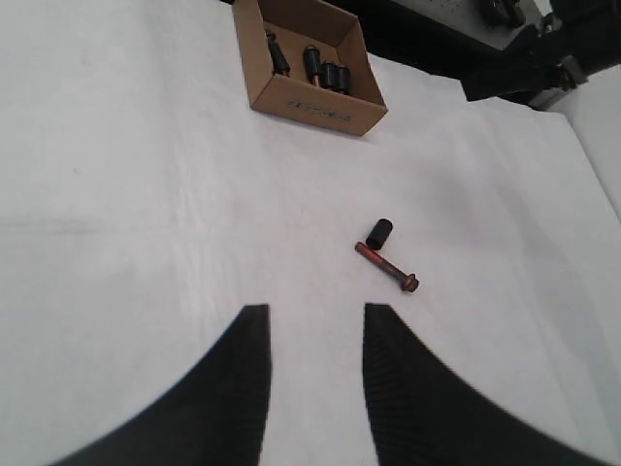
Which is further off, the surface at (47, 109) or the surface at (197, 14)?
The surface at (197, 14).
the surface at (545, 299) or the surface at (230, 355) nearer to camera
The surface at (230, 355).
Estimate the camera's range to the surface at (163, 321). Give it in cm.
Roughly 33.5 cm.
Work out how far the surface at (416, 168) is from the camera's viewpoint. Give it in cm.
Roughly 58.2 cm.
depth from camera for the surface at (433, 119)
Give it in cm.
Roughly 65.5 cm.
Report the point-to-point distance between the surface at (47, 109) and the surface at (197, 14). Give it in cm.
Roughly 20.6 cm.
how far apart the surface at (416, 168) and the surface at (545, 299)
Give it in cm.
Roughly 22.7 cm.
